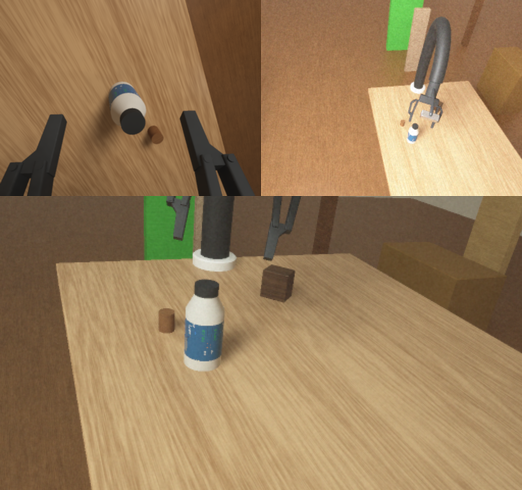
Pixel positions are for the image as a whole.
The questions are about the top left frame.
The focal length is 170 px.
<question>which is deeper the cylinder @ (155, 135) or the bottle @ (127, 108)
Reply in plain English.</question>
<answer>When the cylinder @ (155, 135) and the bottle @ (127, 108) are compared by camera distance, the farther is the cylinder.</answer>
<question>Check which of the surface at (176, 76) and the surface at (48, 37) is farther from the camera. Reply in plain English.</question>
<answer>Of the two, the surface at (176, 76) and the surface at (48, 37), the farther is the surface at (176, 76).</answer>
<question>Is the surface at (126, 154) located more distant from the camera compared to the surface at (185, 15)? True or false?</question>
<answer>true</answer>
